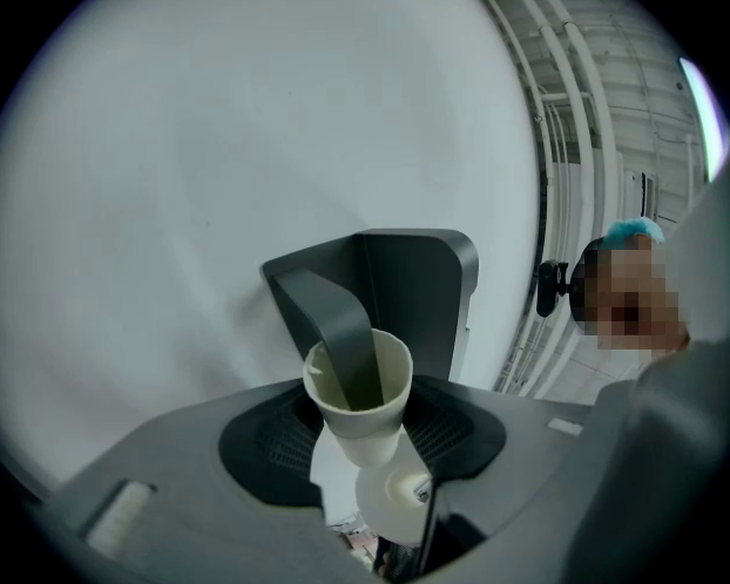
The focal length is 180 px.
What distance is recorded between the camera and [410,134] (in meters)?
0.161

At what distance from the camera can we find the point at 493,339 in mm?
705

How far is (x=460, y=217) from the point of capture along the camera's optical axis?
0.261m

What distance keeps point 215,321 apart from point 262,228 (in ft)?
0.256

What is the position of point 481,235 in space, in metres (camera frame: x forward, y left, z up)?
(0.328, -0.247, 0.121)

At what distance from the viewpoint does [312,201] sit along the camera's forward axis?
128 mm

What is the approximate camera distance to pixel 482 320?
48.9 cm

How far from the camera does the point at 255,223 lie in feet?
0.356

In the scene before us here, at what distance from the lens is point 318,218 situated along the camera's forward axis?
0.442 feet

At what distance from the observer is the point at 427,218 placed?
0.697 ft

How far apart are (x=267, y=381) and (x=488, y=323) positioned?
2.200 ft

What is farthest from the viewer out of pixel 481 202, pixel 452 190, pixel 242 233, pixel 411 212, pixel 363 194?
pixel 481 202

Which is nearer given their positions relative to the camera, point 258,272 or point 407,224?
point 258,272

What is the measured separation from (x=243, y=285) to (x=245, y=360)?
6.5 cm

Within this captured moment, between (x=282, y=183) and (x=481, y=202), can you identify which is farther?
(x=481, y=202)

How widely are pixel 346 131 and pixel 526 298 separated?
6.179ft

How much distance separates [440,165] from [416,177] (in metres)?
0.062

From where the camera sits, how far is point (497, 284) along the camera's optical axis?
1.606 feet

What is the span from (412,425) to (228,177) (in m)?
0.191

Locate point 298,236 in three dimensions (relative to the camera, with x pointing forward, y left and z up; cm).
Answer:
(13.0, 5.1, 4.4)

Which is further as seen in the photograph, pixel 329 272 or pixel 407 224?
pixel 407 224

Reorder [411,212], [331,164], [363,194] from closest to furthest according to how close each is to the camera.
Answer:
[331,164] < [363,194] < [411,212]

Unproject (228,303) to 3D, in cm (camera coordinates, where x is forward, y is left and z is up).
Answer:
(11.1, 10.0, -0.8)
